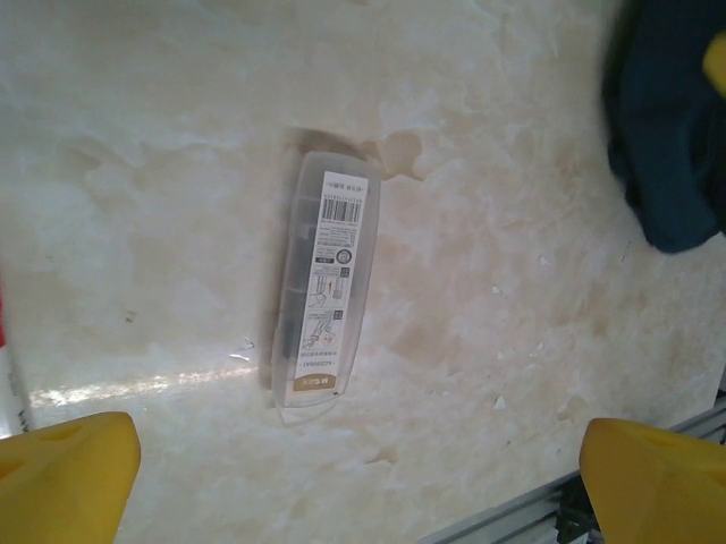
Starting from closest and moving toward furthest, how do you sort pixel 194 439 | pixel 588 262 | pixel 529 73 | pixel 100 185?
pixel 100 185, pixel 194 439, pixel 529 73, pixel 588 262

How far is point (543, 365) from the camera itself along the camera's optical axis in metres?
0.368

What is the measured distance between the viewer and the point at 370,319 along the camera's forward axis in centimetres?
26.2

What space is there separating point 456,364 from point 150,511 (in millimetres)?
203

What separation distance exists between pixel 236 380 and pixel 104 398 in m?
0.059

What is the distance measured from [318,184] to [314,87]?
1.85 inches

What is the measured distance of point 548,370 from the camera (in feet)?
1.224

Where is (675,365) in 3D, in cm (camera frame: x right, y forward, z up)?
(37.1, 51.2, -10.4)

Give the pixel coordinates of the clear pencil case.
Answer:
(327, 289)

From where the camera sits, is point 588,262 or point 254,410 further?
point 588,262

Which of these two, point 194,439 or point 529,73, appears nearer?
point 194,439

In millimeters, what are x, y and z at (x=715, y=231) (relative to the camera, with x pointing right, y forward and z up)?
(280, 344, 34)

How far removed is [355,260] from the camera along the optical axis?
230 mm

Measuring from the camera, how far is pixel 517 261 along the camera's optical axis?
12.59 inches

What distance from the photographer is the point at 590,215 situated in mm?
353

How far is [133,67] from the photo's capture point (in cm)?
17.2

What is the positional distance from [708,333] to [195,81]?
63.2 centimetres

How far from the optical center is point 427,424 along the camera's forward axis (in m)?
0.309
